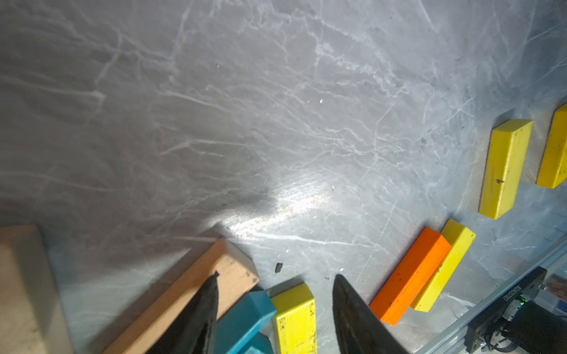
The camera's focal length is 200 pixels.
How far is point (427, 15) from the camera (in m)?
0.12
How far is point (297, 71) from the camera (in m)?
0.10
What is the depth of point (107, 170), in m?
0.08
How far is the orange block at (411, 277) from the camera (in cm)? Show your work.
Physical size ≈ 3.0 cm
Edges: (397, 267), (423, 286)
Size in the image = sqrt((423 - 397)^2 + (286 - 267)^2) = 32 px
Depth = focal length * physical size / size in the image = 200 * 3.0 / 32 = 18.8 cm
